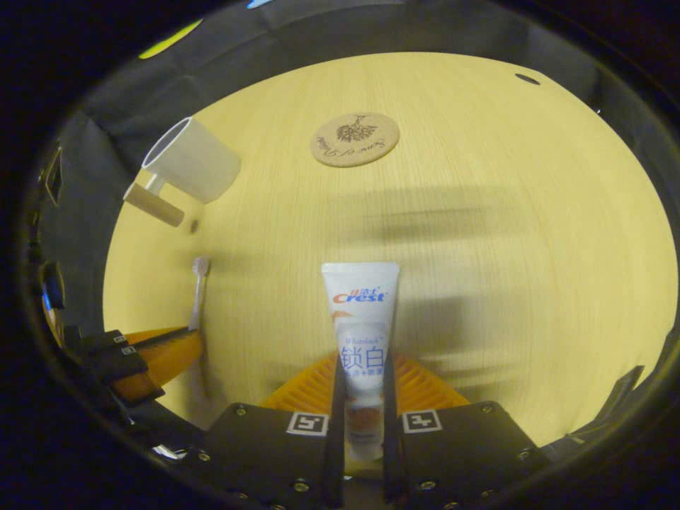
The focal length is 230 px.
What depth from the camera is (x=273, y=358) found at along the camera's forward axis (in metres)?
0.145

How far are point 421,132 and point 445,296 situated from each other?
6.17 inches

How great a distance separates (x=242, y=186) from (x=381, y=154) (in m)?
0.135

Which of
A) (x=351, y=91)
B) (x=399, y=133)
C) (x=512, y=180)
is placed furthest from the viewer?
(x=351, y=91)

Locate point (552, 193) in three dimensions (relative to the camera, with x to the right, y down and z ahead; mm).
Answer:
(166, -59, 115)

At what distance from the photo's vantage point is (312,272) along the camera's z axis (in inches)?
6.06

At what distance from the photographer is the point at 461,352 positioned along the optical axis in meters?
0.111

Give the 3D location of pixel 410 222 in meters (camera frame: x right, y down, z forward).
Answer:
(0.046, -0.024, 0.144)

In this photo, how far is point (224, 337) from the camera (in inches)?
6.39

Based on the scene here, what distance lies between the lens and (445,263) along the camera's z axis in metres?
0.130

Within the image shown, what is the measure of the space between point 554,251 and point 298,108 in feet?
1.015

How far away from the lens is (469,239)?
12.9 centimetres

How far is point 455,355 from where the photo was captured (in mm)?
112

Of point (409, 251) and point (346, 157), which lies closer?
point (409, 251)

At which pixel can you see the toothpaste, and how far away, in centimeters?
(360, 312), 11.5 centimeters

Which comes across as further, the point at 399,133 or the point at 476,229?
the point at 399,133

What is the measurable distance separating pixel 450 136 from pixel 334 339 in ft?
0.671

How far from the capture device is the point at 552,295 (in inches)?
3.92
